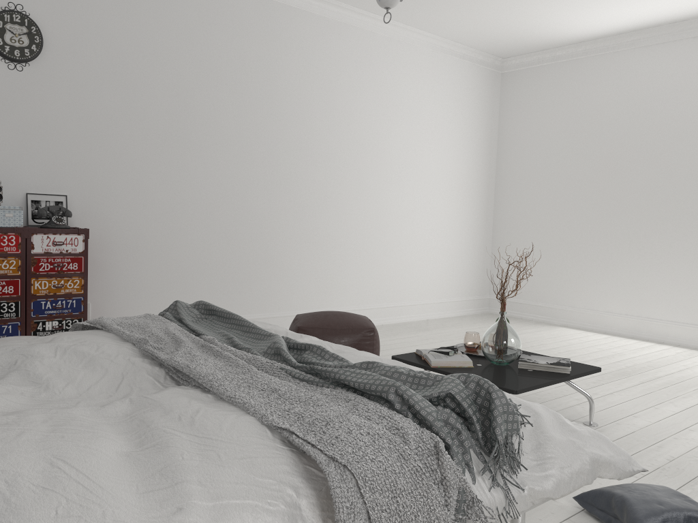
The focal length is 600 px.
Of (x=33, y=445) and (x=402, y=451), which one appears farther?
(x=402, y=451)

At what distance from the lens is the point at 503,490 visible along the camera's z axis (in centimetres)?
154

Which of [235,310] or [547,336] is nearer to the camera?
[235,310]

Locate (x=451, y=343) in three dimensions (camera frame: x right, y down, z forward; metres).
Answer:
(0.91, 0.73, 5.38)

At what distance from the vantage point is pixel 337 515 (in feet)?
3.92

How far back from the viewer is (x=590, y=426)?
3.26 meters

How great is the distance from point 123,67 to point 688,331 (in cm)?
540

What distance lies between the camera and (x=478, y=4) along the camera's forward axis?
539 cm

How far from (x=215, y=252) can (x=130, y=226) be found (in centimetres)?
73

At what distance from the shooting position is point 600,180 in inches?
249

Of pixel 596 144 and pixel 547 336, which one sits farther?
pixel 596 144

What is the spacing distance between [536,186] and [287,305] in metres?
3.30

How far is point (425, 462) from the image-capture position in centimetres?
138

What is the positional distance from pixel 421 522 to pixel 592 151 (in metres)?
5.88

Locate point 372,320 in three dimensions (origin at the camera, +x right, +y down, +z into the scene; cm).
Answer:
(24, 60, 614)

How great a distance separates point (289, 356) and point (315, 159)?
148 inches

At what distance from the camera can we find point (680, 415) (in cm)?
352

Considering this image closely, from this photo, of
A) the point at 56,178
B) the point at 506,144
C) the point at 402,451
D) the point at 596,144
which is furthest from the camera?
the point at 506,144

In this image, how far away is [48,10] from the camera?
4.01 meters

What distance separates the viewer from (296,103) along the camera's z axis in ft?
17.6

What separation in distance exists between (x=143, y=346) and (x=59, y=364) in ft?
1.00

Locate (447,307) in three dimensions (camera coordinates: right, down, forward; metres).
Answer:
(1.13, 0.53, 6.91)

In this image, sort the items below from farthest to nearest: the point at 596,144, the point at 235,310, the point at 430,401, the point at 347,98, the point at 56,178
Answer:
the point at 596,144, the point at 347,98, the point at 235,310, the point at 56,178, the point at 430,401
